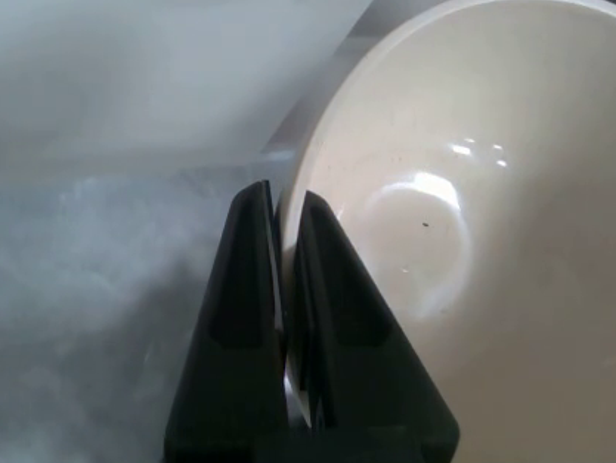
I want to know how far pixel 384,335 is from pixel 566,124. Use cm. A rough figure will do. Around 12 cm.
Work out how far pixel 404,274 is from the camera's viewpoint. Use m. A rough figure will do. 0.18 m.
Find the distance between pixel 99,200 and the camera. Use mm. Maybe 722 mm.
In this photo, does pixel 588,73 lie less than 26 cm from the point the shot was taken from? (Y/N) Y
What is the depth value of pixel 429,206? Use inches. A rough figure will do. It's roughly 7 in from the lens.
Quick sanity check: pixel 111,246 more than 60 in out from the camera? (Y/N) N
